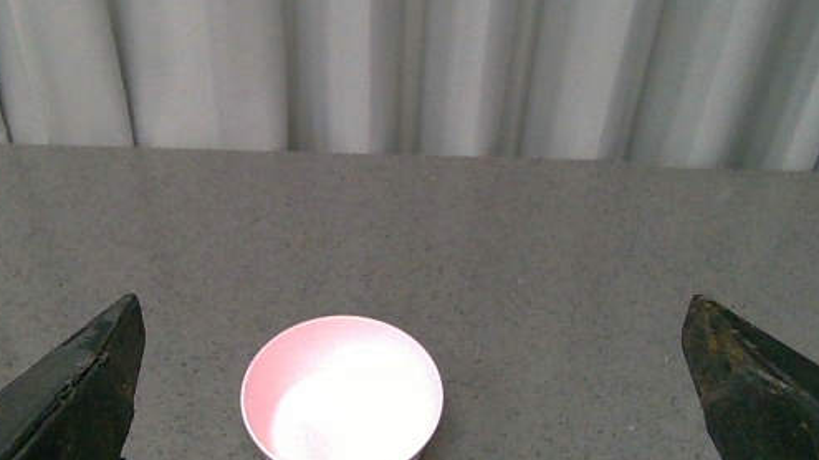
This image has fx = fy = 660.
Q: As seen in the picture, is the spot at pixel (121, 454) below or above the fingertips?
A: Below.
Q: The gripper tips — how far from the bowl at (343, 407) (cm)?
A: Approximately 36.7 cm.
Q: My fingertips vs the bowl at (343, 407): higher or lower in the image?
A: Higher.
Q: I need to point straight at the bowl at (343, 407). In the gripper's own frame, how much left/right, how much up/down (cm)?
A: Left 1.1 cm, then down 29.1 cm.
